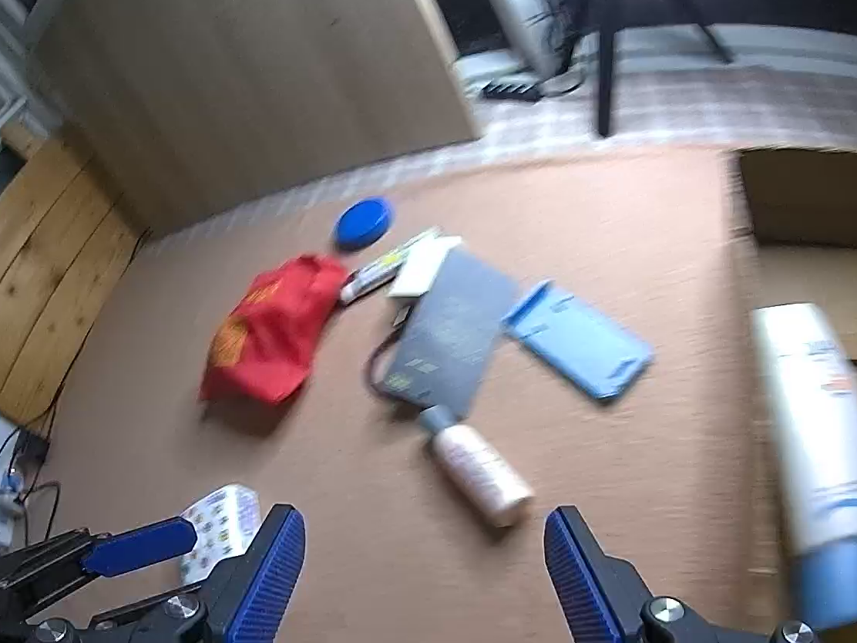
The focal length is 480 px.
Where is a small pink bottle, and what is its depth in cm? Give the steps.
Position in the image: (482, 468)
Opposite edges: (454, 481), (492, 447)
Size in the image = sqrt((492 - 454)^2 + (481 - 447)^2) = 51 px
Actual size: about 2.3 cm
Depth = focal length * actual size / size in the image = 480 * 2.3 / 51 = 21.6 cm
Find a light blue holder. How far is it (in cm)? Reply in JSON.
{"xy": [578, 349], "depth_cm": 23.3}
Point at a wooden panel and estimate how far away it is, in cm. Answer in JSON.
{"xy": [250, 34], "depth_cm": 34.4}
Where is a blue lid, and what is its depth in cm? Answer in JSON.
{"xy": [365, 222], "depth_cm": 36.3}
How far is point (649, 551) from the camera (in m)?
0.176
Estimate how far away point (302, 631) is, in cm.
22.9
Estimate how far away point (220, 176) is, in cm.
51.3
